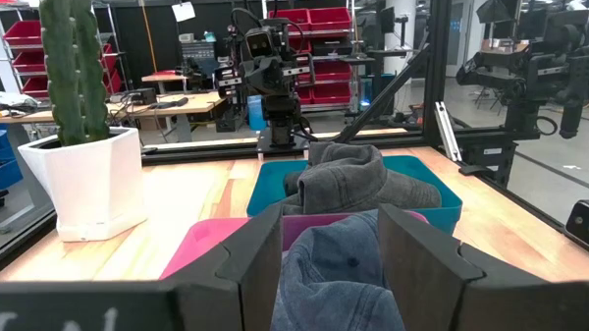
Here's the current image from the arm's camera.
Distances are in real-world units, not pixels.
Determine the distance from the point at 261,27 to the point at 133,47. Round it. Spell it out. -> One hundred eighty-four inches
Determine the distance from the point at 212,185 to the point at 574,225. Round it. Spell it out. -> Twenty-three inches
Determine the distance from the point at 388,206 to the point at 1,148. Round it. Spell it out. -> One hundred fifty-six inches
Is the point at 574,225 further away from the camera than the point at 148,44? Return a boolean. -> False
